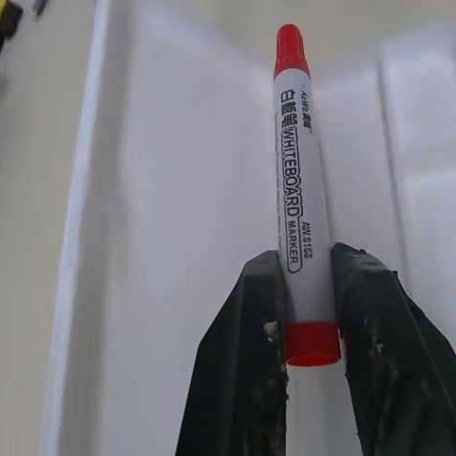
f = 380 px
Operator: the red marker, width
Reply in plain English.
Robot: Approximately 1.3 cm.
Operator: How far is the red marker from me, looking through this camera? Reply in plain English.
Robot: Close to 10.2 cm.
